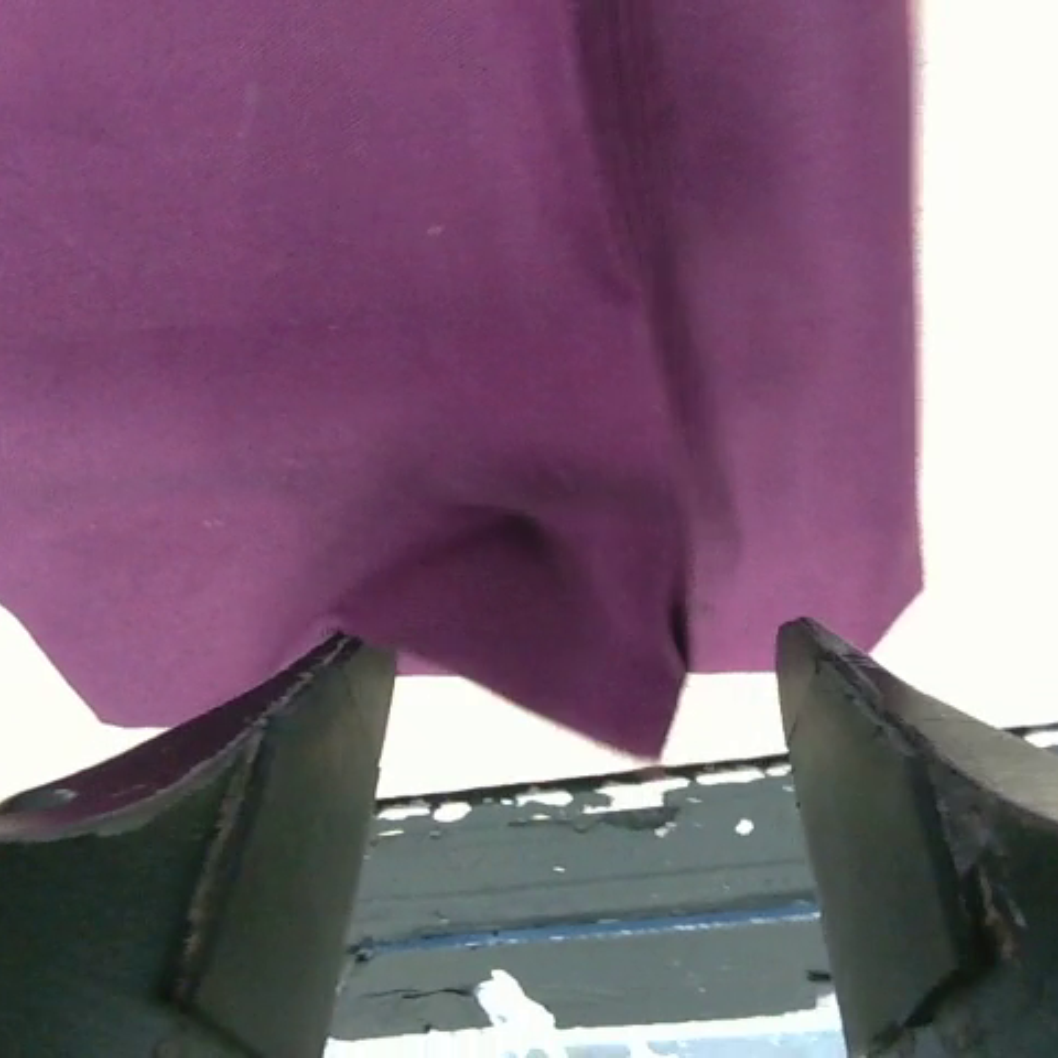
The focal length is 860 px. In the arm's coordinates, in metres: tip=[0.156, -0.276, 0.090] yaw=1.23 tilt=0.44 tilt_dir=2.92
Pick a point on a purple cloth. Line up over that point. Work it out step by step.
Purple cloth: pixel (470, 336)
Spot straight below the gripper: (595, 577)
Error right in the picture ≈ -0.022 m
Error up in the picture ≈ 0.047 m
Picture right, in the arm's axes = (cos(yaw), sin(yaw)) = (cos(1.23), sin(1.23)) = (0.334, 0.942)
Picture up, in the arm's axes = (-sin(yaw), cos(yaw)) = (-0.942, 0.334)
Move = error right × picture right + error up × picture up = -0.022 × (0.334, 0.942) + 0.047 × (-0.942, 0.334) = (-0.052, -0.005) m
New position = tip + move = (0.156, -0.276) + (-0.052, -0.005) = (0.104, -0.281) m
Distance to move = √((-0.052)² + (-0.005)²) = 0.052 m
Lined up before the move (within 0.02 m)? 0.052 ≥ 0.02, so no
